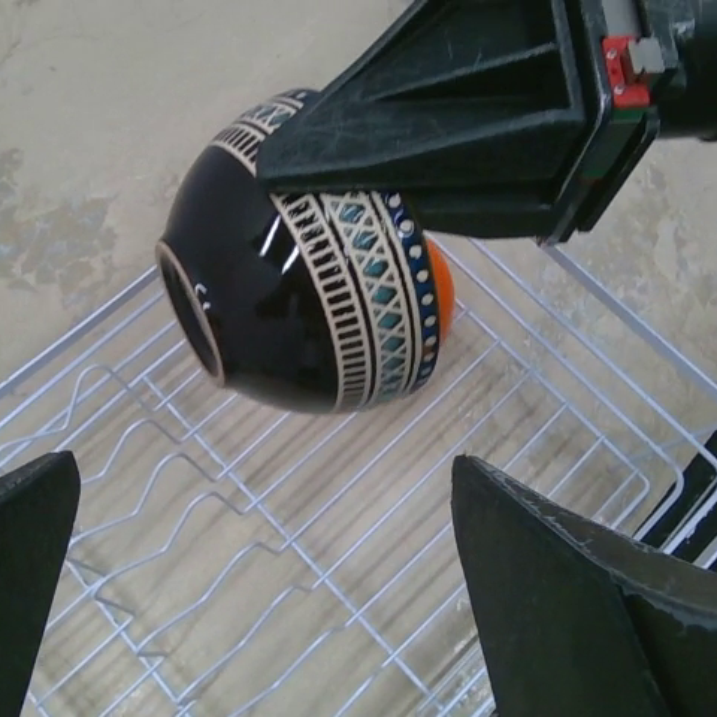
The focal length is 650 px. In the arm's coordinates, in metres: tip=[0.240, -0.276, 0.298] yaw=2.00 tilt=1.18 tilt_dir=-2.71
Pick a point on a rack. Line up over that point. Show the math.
Rack: at (260, 590)
Spot straight below the gripper: (281, 547)
Error right in the picture ~ -0.013 m
Error up in the picture ~ -0.027 m
Picture right, in the arm's axes = (cos(yaw), sin(yaw)) = (cos(2.00), sin(2.00)) = (-0.416, 0.909)
Picture up, in the arm's axes = (-sin(yaw), cos(yaw)) = (-0.909, -0.416)
Move = error right * picture right + error up * picture up = -0.013 * (-0.416, 0.909) + (-0.027) * (-0.909, -0.416) = (0.030, -0.001) m
Target = tip + move = (0.240, -0.276) + (0.030, -0.001) = (0.270, -0.277) m
Length of the move = sqrt(0.030**2 + (-0.001)**2) = 0.030 m
Lined up before moving (within 0.02 m)? 0.030 >= 0.02, so no
